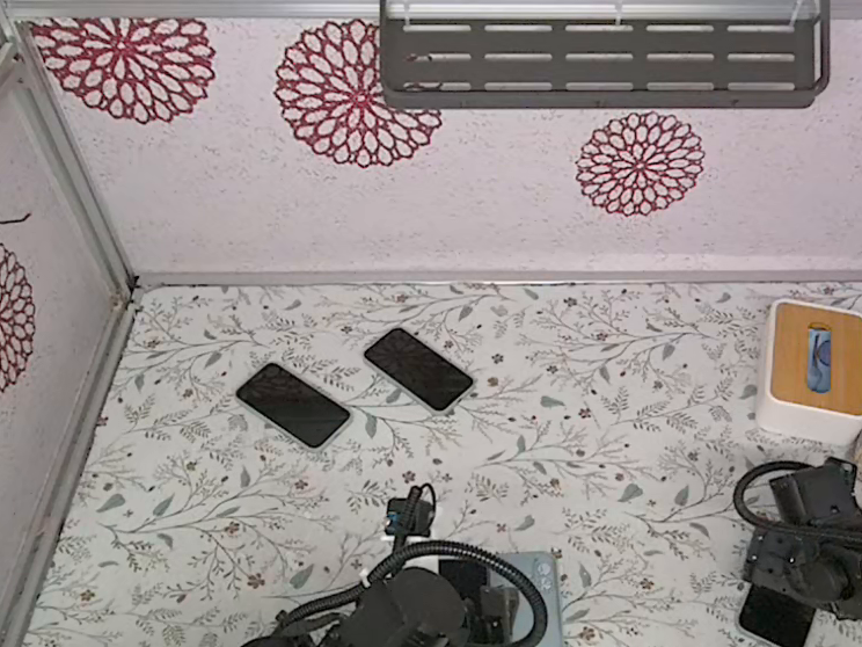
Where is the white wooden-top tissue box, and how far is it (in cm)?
(819, 357), 110.9 cm
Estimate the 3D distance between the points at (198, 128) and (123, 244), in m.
0.248
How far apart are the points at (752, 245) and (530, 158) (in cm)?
37.0
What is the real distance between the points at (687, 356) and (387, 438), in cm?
41.8
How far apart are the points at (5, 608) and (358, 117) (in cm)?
70.8
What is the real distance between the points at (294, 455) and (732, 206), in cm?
68.2
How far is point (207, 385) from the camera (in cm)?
111.4
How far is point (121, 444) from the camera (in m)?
1.059
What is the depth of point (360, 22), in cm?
98.6
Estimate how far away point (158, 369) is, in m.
1.135
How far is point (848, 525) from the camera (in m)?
0.748
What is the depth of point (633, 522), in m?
0.997
